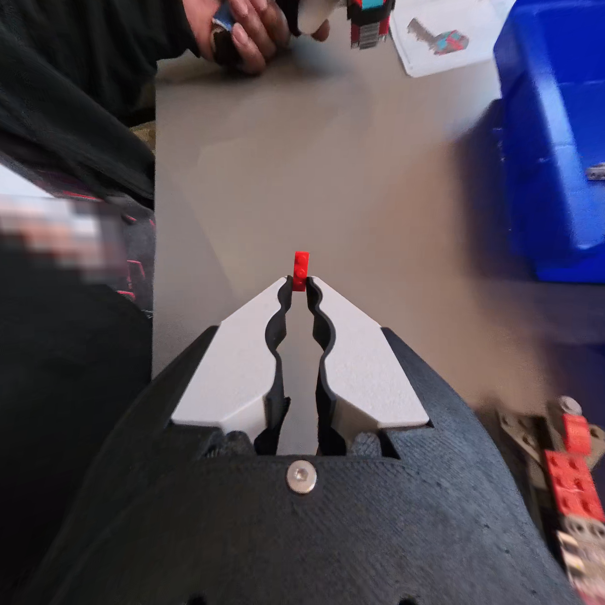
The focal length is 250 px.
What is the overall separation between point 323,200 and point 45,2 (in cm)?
30.1

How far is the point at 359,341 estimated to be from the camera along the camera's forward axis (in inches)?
3.54

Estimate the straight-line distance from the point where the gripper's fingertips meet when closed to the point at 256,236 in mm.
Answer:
85

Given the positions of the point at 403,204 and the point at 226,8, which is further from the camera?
the point at 226,8

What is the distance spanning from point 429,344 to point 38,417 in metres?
0.23

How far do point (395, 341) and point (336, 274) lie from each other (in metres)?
0.11

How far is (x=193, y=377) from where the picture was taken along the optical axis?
7.5 cm

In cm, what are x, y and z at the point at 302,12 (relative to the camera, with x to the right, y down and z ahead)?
(0.0, -28.4, 24.9)

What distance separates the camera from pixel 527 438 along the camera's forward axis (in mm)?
130

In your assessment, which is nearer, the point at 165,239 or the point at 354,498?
the point at 354,498

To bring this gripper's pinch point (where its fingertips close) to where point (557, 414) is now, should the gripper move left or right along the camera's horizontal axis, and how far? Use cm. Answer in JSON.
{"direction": "right", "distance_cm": 12.8}

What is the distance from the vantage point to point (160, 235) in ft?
0.75

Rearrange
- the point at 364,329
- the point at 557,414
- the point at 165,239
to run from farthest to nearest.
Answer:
the point at 165,239 > the point at 557,414 > the point at 364,329

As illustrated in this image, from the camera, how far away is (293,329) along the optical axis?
0.613 feet

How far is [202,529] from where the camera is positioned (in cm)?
4.3

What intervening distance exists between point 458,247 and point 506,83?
12.7 cm

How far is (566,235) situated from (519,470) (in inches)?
5.20

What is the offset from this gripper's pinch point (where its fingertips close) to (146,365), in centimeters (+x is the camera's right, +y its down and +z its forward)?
(-11.7, 6.2, 4.0)

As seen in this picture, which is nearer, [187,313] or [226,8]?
[187,313]

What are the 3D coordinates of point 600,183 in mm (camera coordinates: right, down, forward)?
(223, -89, 190)

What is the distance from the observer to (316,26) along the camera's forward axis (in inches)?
9.82

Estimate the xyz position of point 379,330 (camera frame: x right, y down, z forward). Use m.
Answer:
(0.029, 0.010, 0.096)

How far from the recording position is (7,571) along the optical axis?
131mm

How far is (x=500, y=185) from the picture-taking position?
0.665 feet

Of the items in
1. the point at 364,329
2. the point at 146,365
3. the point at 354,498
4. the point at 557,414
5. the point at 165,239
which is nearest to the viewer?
the point at 354,498

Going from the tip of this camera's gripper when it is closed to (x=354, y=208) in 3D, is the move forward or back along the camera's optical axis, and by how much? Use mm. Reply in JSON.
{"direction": "forward", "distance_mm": 60}

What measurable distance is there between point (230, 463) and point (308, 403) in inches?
4.85
